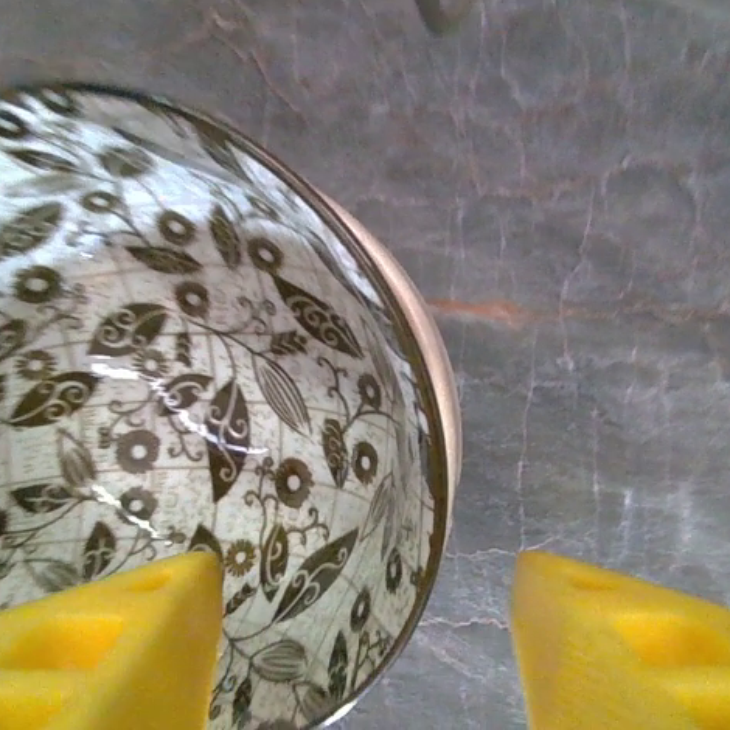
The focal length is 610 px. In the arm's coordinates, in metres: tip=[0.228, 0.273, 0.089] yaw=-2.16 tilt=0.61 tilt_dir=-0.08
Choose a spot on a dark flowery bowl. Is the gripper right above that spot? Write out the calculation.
Dark flowery bowl: at (198, 364)
Where the gripper would land: (393, 557)
Offset right in the picture ≈ -0.053 m
Offset up in the picture ≈ 0.037 m
Picture right, in the arm's axes = (cos(yaw), sin(yaw)) = (cos(-2.16), sin(-2.16)) = (-0.556, -0.831)
Picture up, in the arm's axes = (-sin(yaw), cos(yaw)) = (0.831, -0.556)
Move = offset right × picture right + offset up × picture up = -0.053 × (-0.556, -0.831) + 0.037 × (0.831, -0.556) = (0.060, 0.023) m
Goal = tip + move = (0.228, 0.273) + (0.060, 0.023) = (0.288, 0.296) m
Length of the move = √(0.060² + 0.023²) = 0.064 m
Lined up (within 0.02 m)? 0.064 ≥ 0.02, so no
